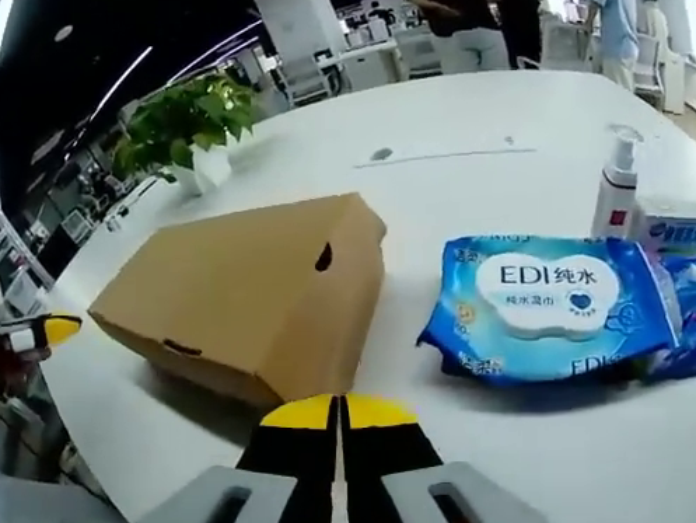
Depth estimate for the box at pixel (240, 302), please. 16.0 centimetres
Depth estimate for the point at (129, 288), please. 23.5 centimetres
Depth estimate for the point at (149, 318), please. 18.3 centimetres
Depth estimate for the point at (213, 401), please. 23.2 centimetres
Depth estimate for the point at (185, 63), please. 425.2 centimetres
Depth estimate for the point at (346, 42), please. 419.4 centimetres
Quick one: the point at (401, 282) nearer the lens than the point at (319, 90)? yep
Please compute the straight-line distance between the point at (213, 401) and the box at pixel (240, 302). 14.4 centimetres
